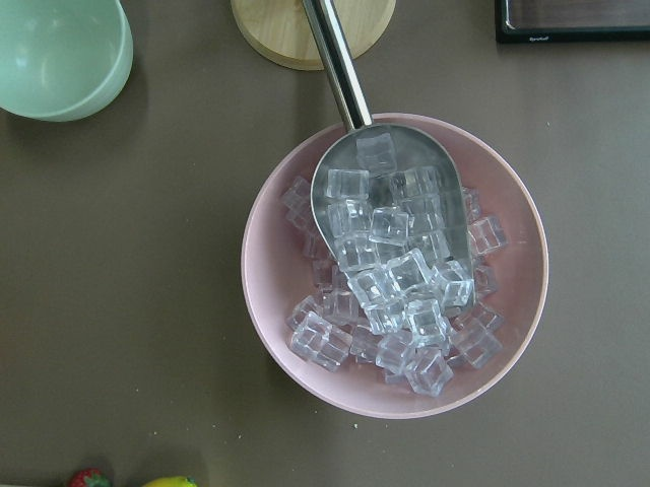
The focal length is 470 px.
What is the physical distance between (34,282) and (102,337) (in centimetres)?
8.1

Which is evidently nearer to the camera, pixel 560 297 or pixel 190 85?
pixel 560 297

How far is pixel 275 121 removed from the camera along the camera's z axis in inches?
16.62

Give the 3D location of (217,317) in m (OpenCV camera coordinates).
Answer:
(-0.094, 0.065, 0.408)

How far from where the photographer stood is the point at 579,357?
1.271ft

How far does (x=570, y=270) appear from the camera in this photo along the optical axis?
0.394 m

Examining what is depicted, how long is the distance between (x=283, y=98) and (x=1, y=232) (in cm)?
28.5

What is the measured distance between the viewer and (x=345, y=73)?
0.954 feet

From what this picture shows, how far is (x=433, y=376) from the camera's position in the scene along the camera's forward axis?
0.317 metres

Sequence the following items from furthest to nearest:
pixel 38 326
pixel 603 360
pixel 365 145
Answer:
pixel 38 326 → pixel 603 360 → pixel 365 145

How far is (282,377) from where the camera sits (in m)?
0.400

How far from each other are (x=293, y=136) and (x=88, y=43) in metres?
0.206

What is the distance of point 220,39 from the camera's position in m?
0.433

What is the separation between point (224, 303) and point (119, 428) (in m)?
0.140

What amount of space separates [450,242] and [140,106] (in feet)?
1.003

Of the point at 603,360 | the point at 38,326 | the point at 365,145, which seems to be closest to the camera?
the point at 365,145

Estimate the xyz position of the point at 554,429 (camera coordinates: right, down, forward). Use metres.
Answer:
(0.186, 0.154, 0.383)

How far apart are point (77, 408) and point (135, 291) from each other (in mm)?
112

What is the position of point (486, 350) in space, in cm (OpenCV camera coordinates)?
(10.9, 7.4, 31.9)

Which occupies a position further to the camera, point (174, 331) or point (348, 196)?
point (174, 331)

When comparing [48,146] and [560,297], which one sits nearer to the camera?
[560,297]

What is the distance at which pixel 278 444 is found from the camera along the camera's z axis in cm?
39.5

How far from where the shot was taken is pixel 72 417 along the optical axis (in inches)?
16.04
